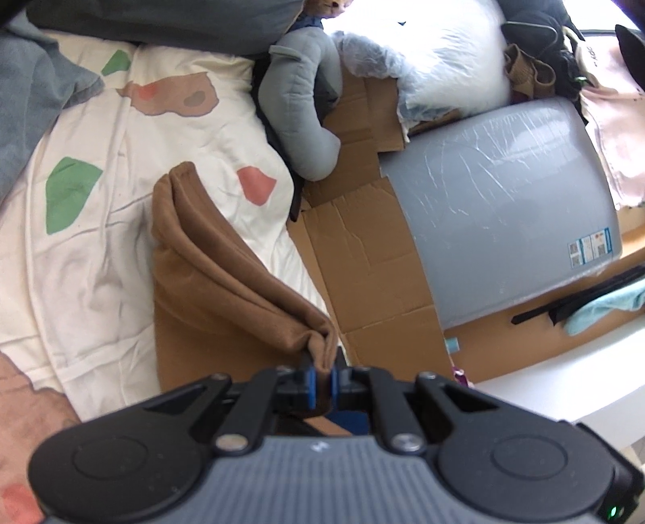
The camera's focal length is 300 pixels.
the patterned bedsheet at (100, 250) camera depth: 0.198 metres.
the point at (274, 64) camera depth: 0.364 metres.
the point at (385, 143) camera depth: 0.552 metres.
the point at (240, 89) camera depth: 0.384 metres.
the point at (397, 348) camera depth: 0.610 metres.
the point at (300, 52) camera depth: 0.354 metres.
